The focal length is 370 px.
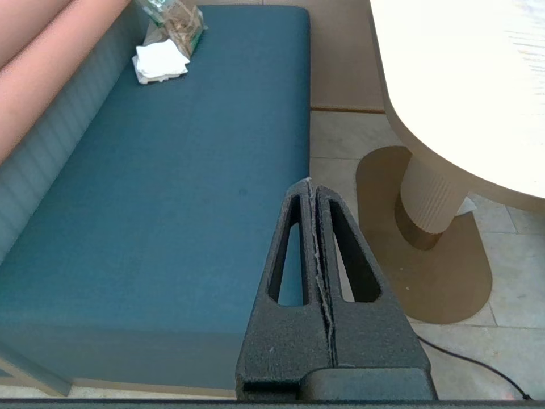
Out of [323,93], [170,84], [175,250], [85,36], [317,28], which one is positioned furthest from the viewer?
[323,93]

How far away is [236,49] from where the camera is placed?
109.8cm

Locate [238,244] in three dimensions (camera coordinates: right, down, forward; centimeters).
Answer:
(-5.9, 7.0, 64.9)

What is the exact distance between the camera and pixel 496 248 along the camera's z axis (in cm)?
115.8

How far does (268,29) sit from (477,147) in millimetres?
978

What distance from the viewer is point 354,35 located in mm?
1368

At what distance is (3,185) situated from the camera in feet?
2.163

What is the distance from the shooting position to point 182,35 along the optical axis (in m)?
1.037

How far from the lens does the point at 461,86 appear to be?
432 mm

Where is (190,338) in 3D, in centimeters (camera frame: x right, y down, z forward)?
(-13.0, 21.4, 58.7)

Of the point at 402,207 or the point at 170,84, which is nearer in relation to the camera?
the point at 170,84

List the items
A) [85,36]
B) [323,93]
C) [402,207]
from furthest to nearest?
[323,93], [402,207], [85,36]

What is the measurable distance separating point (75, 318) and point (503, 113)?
0.655 meters

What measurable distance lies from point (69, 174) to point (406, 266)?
3.005ft

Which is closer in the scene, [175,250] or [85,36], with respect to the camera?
[175,250]

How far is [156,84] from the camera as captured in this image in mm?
989

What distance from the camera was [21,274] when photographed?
62.9 cm

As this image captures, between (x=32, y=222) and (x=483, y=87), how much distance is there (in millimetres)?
774

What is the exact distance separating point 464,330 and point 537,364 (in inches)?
7.25

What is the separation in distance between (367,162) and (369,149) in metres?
0.082

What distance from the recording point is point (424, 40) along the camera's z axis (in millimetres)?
504

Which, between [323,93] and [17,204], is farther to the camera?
[323,93]

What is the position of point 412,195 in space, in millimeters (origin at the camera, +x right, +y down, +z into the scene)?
(396, -26, 1038)
